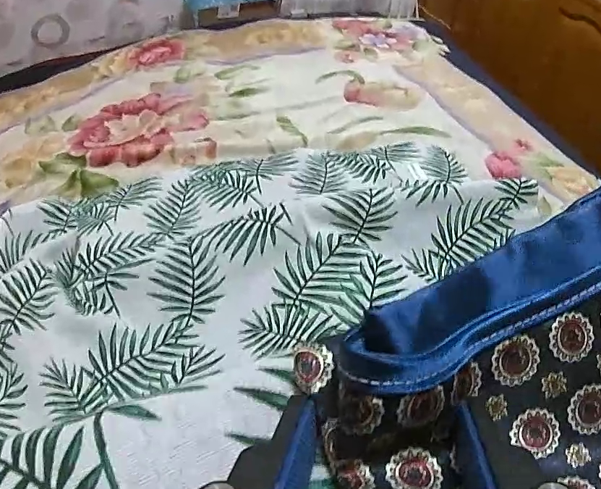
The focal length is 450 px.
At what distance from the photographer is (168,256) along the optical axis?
18.06 inches

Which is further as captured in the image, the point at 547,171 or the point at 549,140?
the point at 549,140

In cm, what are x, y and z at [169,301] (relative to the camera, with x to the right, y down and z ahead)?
(-13.2, 5.3, 42.9)

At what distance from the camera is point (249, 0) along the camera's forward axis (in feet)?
4.710

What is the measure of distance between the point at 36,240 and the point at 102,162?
23.6 centimetres

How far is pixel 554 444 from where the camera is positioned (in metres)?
0.105

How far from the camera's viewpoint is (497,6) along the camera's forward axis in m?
1.350

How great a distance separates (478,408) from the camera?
0.318ft

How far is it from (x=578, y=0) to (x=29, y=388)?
1542mm

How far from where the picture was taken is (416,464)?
4.05 inches

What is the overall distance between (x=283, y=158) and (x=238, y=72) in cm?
34.9

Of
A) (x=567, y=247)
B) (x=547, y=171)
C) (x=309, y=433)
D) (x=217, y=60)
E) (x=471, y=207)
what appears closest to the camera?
(x=309, y=433)

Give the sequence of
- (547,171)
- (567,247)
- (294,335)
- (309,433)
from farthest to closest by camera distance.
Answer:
(547,171) > (294,335) > (567,247) > (309,433)

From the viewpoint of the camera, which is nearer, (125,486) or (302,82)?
(125,486)

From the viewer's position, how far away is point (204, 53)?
94.9 cm

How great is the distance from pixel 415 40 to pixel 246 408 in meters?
1.143

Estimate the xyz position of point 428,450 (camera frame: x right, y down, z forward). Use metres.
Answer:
(0.033, 0.054, 0.105)

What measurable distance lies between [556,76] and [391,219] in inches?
44.93

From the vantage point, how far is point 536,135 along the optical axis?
0.772 m

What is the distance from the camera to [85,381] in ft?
1.138

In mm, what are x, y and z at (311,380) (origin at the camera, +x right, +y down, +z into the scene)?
(2, 37, 119)

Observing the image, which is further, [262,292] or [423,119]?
[423,119]

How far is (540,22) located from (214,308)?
139.9cm
